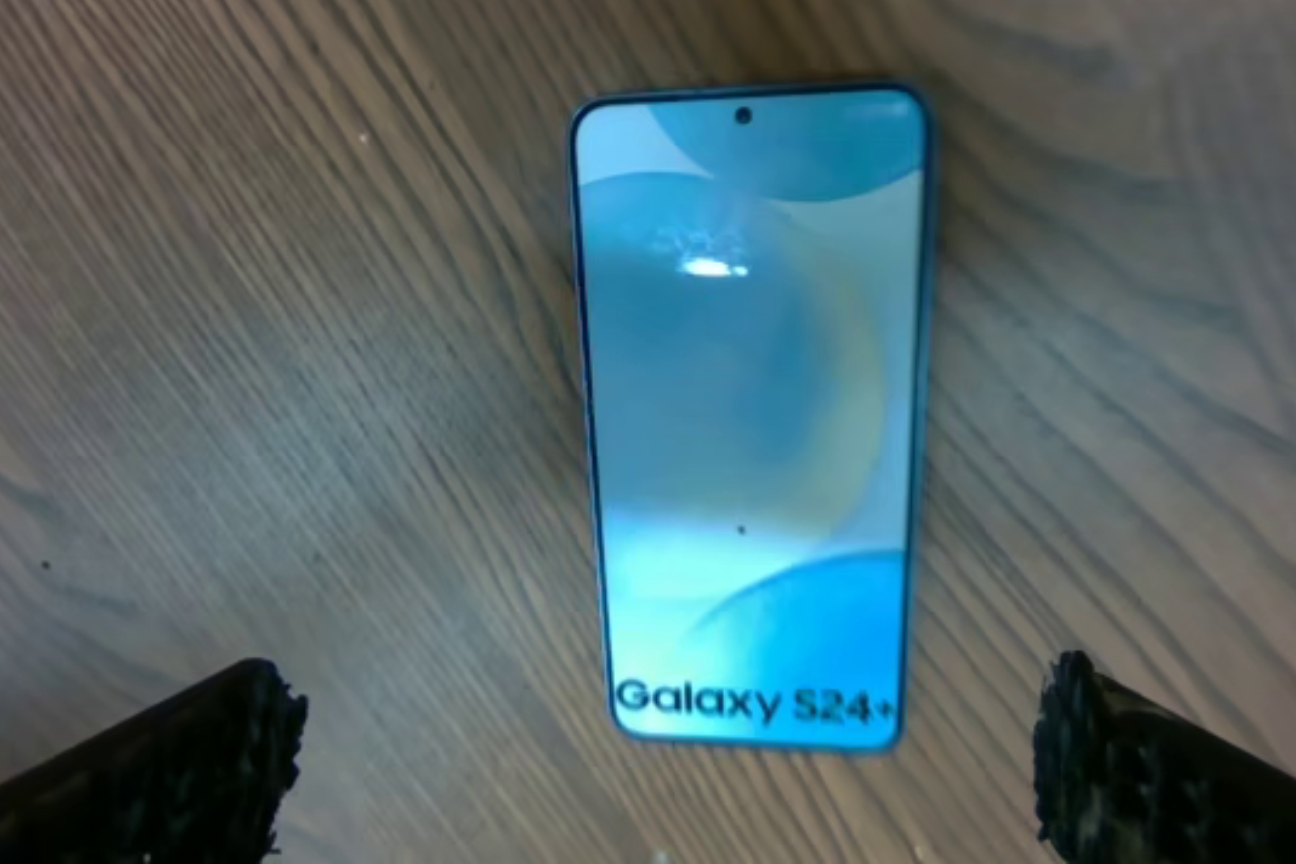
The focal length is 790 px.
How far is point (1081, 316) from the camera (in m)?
0.17
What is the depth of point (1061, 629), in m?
0.19
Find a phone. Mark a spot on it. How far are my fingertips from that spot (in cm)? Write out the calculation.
Where the fingertips would meet: pixel (669, 708), depth ≈ 9.5 cm
Phone: pixel (753, 188), depth ≈ 16.4 cm
Forward = object depth - fingertip depth = 16.4 - 9.5 = 6.9 cm
Right of the fingertips ≈ 1.7 cm
Down from the fingertips ≈ -8.4 cm
Straight-line distance = √(forward² + right² + down²) = √(6.9² + 1.7² + (-8.4)²) = 11.0 cm
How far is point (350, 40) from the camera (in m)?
0.17
